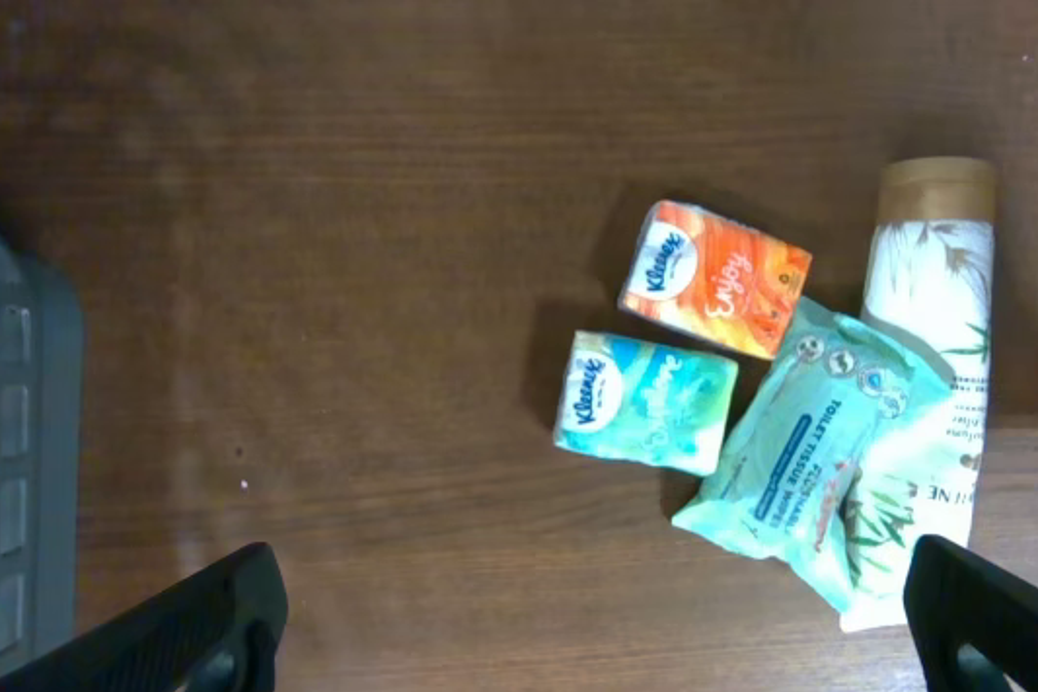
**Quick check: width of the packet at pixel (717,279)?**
roughly 7.5cm

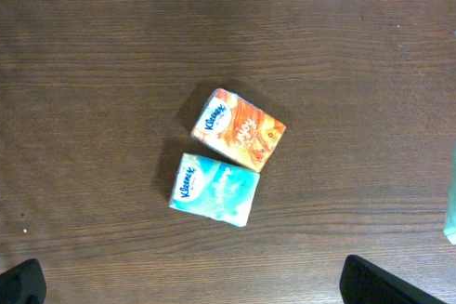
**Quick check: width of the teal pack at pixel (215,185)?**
roughly 5.0cm

